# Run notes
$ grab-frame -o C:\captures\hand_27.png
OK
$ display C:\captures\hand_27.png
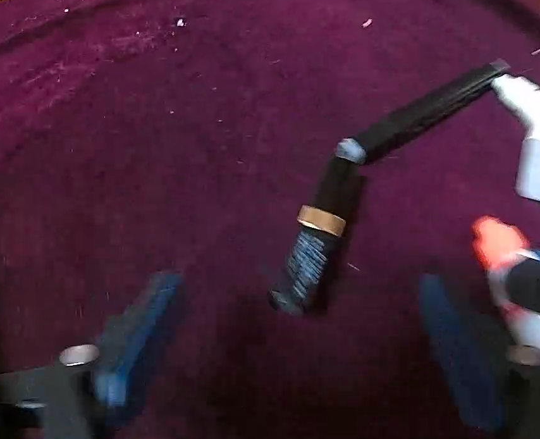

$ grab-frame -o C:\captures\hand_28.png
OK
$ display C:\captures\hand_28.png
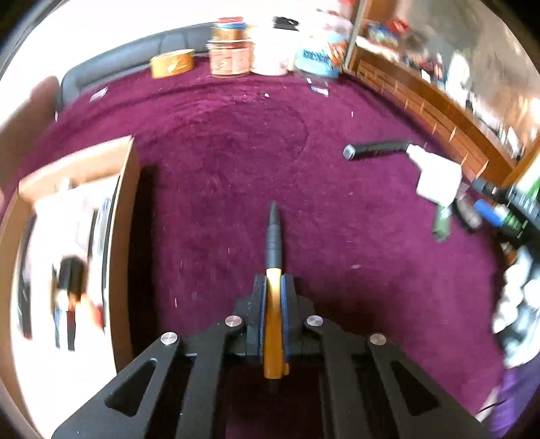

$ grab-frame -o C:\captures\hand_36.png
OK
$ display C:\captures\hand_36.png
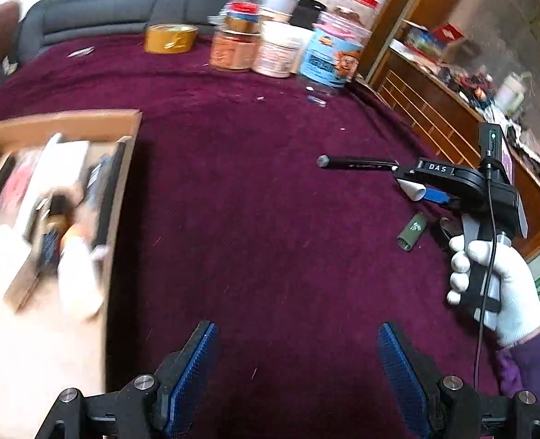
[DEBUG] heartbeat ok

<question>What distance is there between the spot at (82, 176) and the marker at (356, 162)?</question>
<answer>Around 32.4 cm.</answer>
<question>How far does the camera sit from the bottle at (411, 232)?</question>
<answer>Around 29.6 cm.</answer>
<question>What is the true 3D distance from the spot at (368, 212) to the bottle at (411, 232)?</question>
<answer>Around 5.6 cm.</answer>
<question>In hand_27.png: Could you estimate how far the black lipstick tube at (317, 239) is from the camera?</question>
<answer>Around 15.9 cm.</answer>
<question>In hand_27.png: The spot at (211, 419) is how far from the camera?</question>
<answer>Around 14.1 cm.</answer>
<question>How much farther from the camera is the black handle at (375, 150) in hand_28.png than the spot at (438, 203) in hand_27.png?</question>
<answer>3.5 cm.</answer>
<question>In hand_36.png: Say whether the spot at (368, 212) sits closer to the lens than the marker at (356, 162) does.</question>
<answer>Yep.</answer>
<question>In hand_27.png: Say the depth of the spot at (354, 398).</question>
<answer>Around 14.4 cm.</answer>
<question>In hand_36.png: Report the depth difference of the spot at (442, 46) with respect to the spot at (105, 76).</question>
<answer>Around 62.4 cm.</answer>
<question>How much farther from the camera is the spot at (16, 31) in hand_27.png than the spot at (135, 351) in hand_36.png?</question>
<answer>12.3 cm.</answer>
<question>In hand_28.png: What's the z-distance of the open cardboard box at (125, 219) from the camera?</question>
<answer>Around 12.4 cm.</answer>
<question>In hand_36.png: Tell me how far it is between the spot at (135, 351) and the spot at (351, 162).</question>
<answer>Around 32.5 cm.</answer>
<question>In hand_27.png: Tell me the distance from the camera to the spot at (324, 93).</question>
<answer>Around 22.3 cm.</answer>
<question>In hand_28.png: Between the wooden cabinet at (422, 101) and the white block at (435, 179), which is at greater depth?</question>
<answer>The wooden cabinet.</answer>
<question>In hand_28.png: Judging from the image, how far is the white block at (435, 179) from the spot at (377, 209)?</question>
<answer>Around 9.3 cm.</answer>
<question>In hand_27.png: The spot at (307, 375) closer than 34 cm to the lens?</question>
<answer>Yep.</answer>
